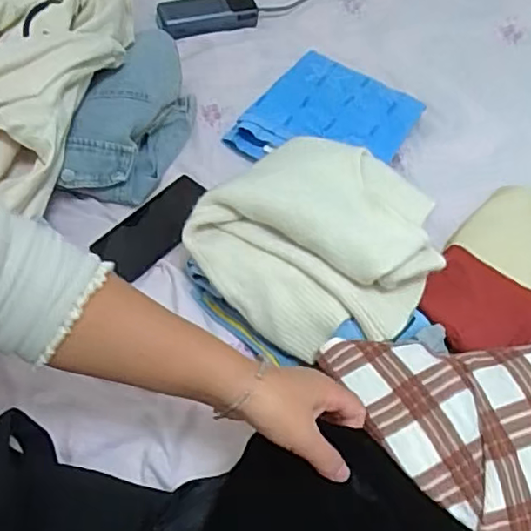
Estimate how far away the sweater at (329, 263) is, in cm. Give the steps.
Endpoints: (207, 190), (397, 336)
Physical size ≈ 25.7 cm
Size in pixels = √((397 − 207)² + (336 − 190)²) = 240 px
Focal length ≈ 590 px
Depth = focal length × physical size ÷ size in pixels = 590 × 25.7 ÷ 240 = 63.2 cm
